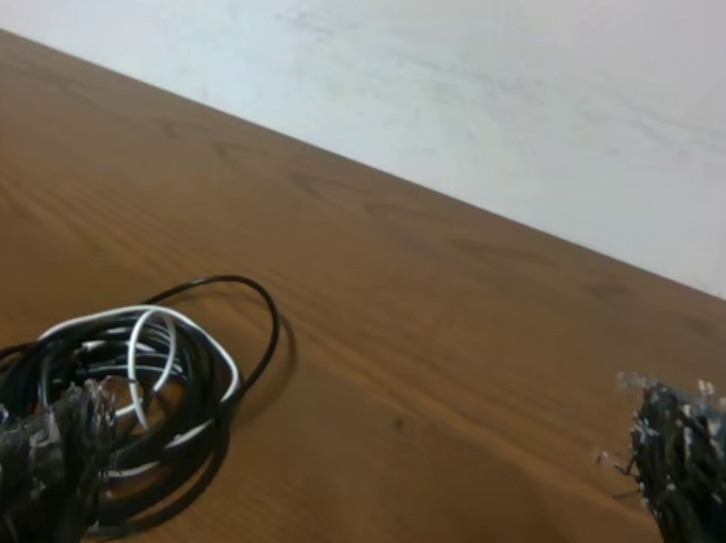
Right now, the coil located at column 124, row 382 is 25.4 centimeters from the gripper tips.
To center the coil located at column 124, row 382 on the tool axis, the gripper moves 13.5 centimeters left and 12.9 centimeters down.
